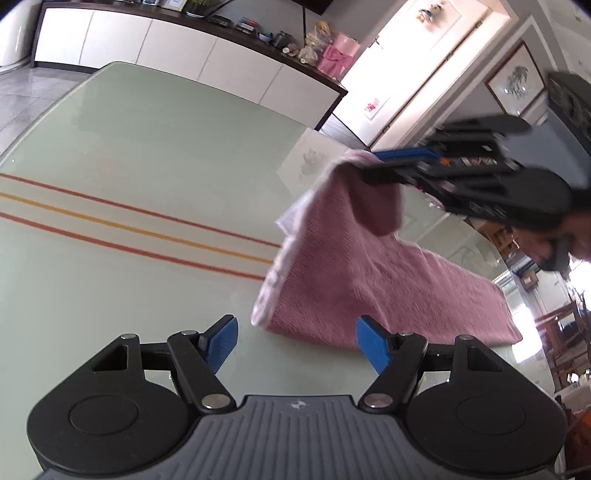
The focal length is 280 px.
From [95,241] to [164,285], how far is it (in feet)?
0.173

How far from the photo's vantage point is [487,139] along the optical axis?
0.158 m

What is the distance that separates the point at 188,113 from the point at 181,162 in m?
0.102

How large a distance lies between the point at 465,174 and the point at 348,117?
2.745 meters

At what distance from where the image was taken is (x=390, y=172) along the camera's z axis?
7.10 inches

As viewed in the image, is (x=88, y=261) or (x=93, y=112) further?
(x=93, y=112)

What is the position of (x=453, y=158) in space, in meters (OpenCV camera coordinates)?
(0.121, -0.079, 0.181)

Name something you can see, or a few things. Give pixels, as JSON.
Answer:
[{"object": "glass table", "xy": [147, 155]}]

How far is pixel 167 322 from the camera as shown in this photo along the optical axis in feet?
0.442

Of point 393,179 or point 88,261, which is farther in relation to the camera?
point 393,179

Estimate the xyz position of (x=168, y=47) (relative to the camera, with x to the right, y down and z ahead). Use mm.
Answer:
(-659, -1087, 989)

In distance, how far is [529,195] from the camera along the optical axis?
0.378 ft

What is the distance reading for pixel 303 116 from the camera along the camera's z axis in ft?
4.786

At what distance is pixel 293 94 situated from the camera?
4.395ft

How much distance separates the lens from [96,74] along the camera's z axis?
8.87 inches

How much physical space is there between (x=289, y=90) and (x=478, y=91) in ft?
5.830

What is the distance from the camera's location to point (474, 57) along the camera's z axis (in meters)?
1.444
